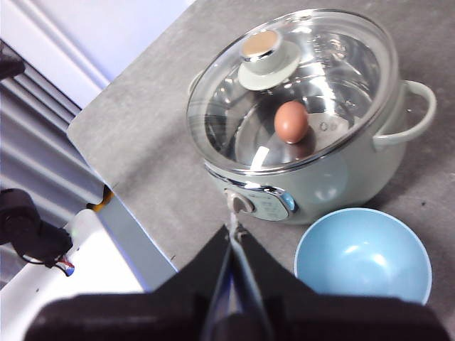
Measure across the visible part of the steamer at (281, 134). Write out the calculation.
Actual size ~ 22.8 cm
Edge pixels: (215, 183), (396, 51)
Size in pixels = sqrt((396 - 215)**2 + (183 - 51)**2) = 224 px
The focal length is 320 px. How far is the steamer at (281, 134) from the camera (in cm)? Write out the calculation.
Distance = focal length * actual size / size in pixels = 320 * 22.8 / 224 = 32.6 cm
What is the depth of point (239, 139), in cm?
44.3
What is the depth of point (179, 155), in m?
0.577
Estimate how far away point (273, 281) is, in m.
0.085
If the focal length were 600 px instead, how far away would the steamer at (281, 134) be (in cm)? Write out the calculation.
Distance = focal length * actual size / size in pixels = 600 * 22.8 / 224 = 61.1 cm
